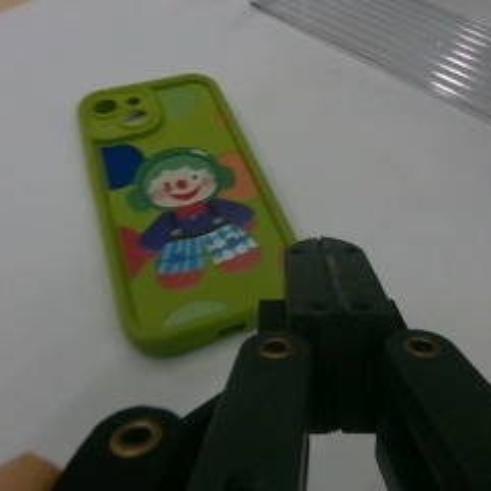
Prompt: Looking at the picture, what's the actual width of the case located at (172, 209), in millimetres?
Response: 75 mm

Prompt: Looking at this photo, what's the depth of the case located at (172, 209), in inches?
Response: 7.8 in

